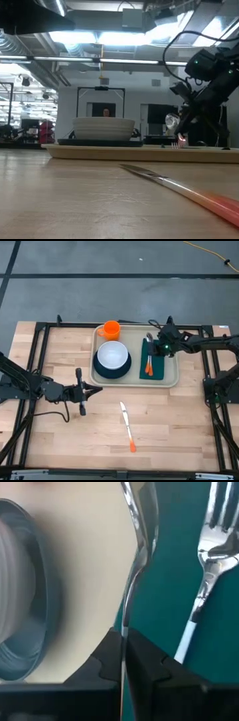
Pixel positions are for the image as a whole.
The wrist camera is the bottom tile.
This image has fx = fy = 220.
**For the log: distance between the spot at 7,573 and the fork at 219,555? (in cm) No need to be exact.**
15 centimetres.

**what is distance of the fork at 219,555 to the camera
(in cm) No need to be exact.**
12 centimetres.

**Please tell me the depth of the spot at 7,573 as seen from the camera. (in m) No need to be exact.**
0.17 metres.

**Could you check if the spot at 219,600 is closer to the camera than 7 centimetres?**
No.

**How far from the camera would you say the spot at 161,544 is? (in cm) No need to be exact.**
13 centimetres.

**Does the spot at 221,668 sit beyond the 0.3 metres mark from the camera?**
No.

